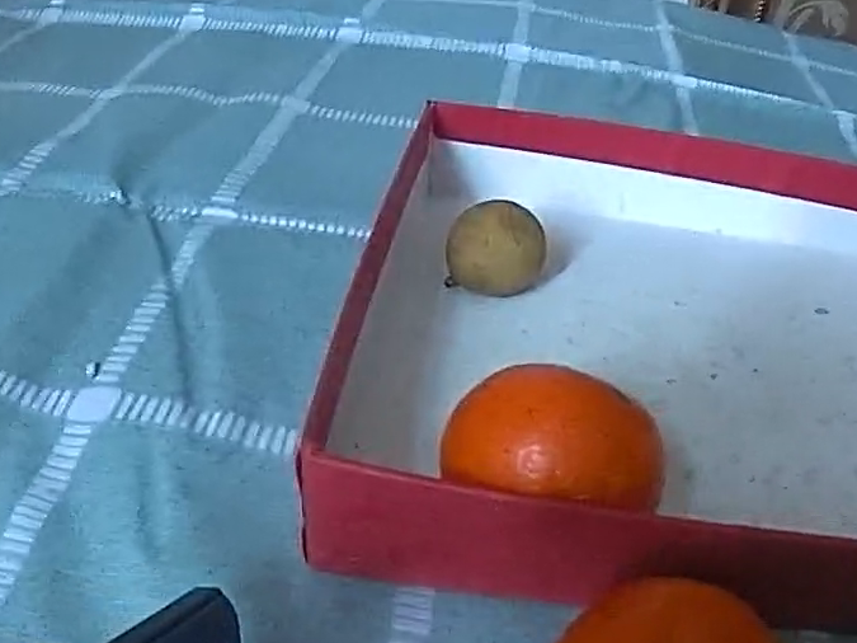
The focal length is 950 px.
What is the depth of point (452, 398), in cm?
24.6
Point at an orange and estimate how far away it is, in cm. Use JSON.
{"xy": [550, 433], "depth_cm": 18.1}
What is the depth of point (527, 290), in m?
0.292
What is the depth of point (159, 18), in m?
0.468
